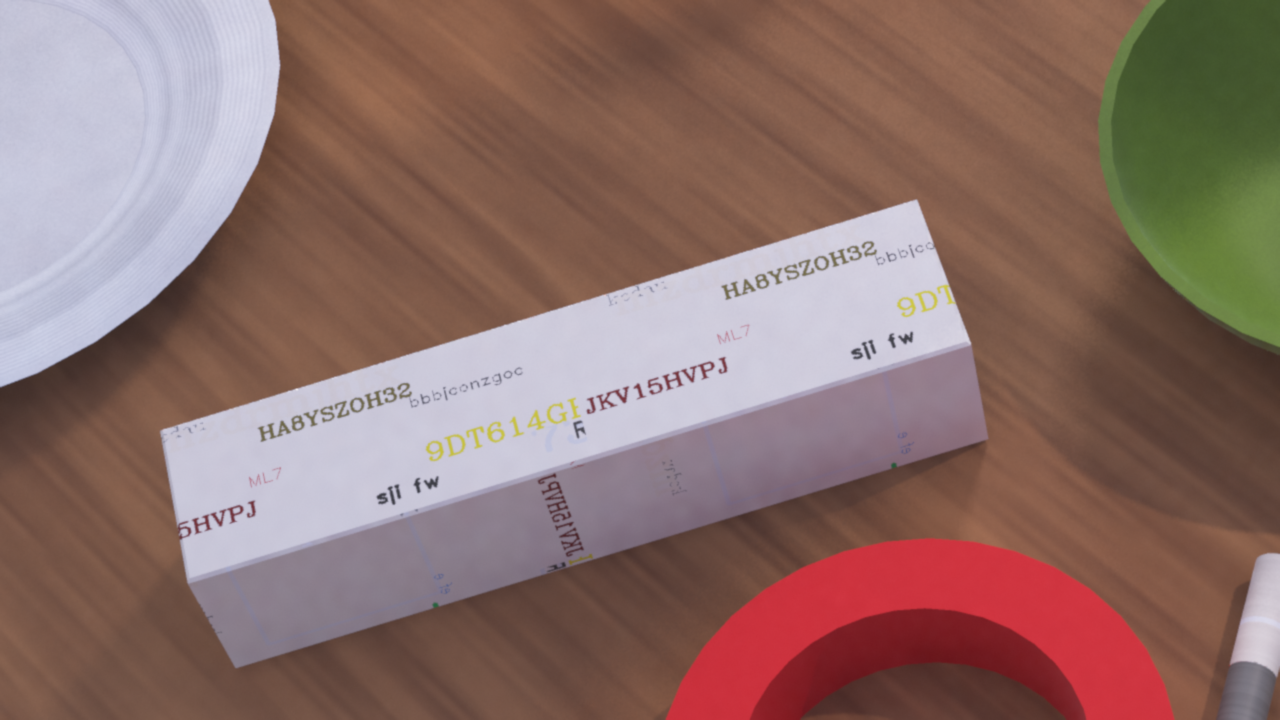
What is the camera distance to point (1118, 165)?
0.78 m

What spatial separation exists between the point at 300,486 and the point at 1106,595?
0.18 meters

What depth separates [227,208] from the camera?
33.50 inches

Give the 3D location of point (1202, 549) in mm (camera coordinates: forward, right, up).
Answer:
(760, 128, -43)

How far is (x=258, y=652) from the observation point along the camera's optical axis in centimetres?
78.6

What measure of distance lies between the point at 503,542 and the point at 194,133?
166 mm

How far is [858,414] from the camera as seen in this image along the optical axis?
0.77 metres

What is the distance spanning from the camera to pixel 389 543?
76.4cm

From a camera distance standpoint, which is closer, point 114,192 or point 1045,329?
point 1045,329

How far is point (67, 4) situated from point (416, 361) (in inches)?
7.83

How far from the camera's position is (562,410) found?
0.77 m

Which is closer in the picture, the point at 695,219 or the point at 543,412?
the point at 543,412

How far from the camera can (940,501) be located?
0.78 m

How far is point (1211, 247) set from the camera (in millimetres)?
794

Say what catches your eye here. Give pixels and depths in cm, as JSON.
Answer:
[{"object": "box", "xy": [573, 435], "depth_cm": 76.1}]

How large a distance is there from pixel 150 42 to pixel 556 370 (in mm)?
193

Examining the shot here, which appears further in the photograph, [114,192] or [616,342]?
[114,192]

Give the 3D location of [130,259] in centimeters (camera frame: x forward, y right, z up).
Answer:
(85.2, -13.0, 2.6)
